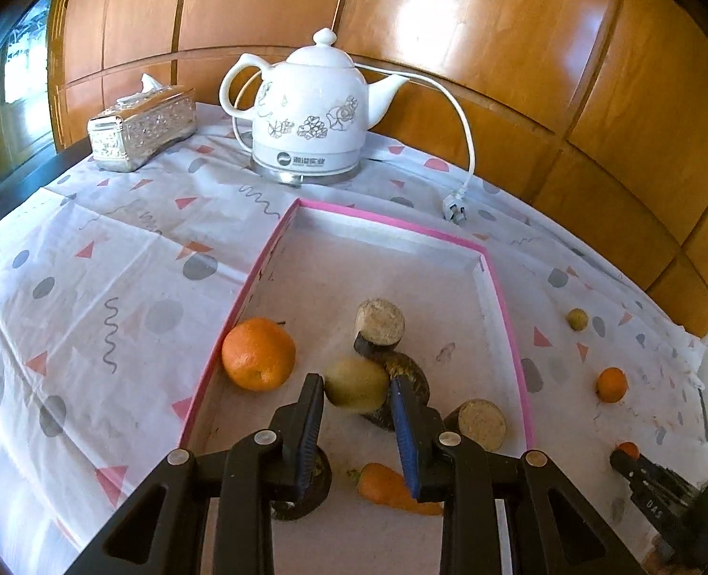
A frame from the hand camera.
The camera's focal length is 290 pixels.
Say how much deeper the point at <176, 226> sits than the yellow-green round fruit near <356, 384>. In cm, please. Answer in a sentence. The difference in camera distance, the point at <176, 226> minus the yellow-green round fruit near <356, 384>, is 13.1 cm.
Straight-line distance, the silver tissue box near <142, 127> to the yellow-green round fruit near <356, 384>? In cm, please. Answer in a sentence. The yellow-green round fruit near <356, 384> lies at a distance from the silver tissue box near <142, 127> of about 45.2 cm.
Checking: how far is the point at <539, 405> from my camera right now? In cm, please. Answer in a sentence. The camera's distance to the point at <539, 405> comes out to 18.6 cm.
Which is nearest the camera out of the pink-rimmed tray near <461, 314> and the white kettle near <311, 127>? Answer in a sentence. Measured from the camera, the closer of the pink-rimmed tray near <461, 314> and the white kettle near <311, 127> is the pink-rimmed tray.
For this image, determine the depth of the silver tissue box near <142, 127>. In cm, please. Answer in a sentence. The camera is separated from the silver tissue box near <142, 127> by 29.3 cm.
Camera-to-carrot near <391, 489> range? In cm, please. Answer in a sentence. Relative to the camera, the carrot near <391, 489> sits at a depth of 11.6 cm.
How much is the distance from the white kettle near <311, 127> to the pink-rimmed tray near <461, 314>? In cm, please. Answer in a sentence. A string stretched from the white kettle near <311, 127> to the pink-rimmed tray near <461, 314> would measure 24.6 cm.
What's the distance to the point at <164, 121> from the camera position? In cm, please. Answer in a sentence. From the look of it, the point at <164, 121> is 32.9 cm from the camera.
